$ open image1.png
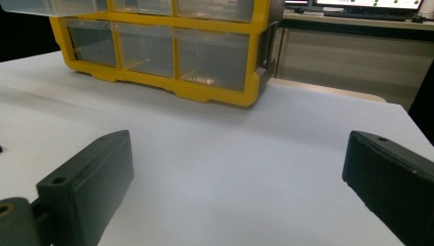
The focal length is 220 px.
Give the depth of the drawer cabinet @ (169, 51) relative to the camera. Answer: 34.8 cm
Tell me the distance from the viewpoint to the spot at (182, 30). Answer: 31.6 cm
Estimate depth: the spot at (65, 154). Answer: 23.0 cm
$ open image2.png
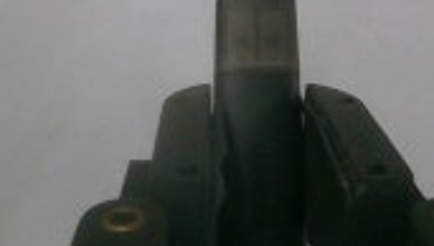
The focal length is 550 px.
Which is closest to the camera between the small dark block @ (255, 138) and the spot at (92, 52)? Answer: the small dark block @ (255, 138)
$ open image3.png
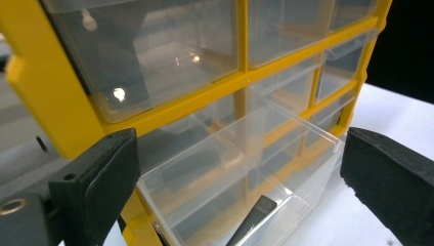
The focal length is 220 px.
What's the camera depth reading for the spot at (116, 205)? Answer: 7.6 cm
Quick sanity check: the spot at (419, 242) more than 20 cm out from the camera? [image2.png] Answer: no
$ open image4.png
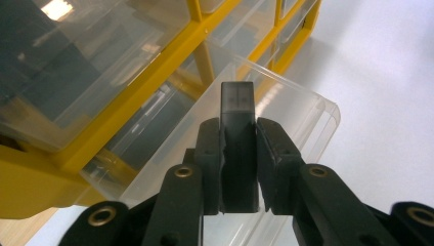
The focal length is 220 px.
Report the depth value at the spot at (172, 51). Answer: 13.7 cm
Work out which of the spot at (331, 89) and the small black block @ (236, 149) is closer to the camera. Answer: the small black block @ (236, 149)
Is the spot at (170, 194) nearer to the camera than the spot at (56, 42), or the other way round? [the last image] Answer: the spot at (170, 194)
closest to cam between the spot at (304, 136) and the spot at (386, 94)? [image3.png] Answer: the spot at (304, 136)
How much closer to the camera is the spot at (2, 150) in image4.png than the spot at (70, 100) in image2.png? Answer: 8.1 cm
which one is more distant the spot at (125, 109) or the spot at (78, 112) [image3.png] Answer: the spot at (125, 109)
